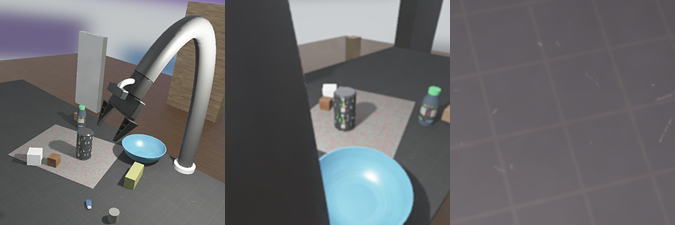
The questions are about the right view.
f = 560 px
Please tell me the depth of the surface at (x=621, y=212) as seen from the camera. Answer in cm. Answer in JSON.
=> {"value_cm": 40.6}
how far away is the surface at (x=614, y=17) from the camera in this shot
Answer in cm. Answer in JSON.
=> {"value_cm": 46.2}
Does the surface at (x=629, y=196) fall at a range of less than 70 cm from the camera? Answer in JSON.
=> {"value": true}
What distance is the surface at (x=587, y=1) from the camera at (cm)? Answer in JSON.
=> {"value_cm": 46.4}
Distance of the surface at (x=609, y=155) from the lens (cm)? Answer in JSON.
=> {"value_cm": 42.0}
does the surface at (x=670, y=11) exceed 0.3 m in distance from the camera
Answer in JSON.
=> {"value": true}
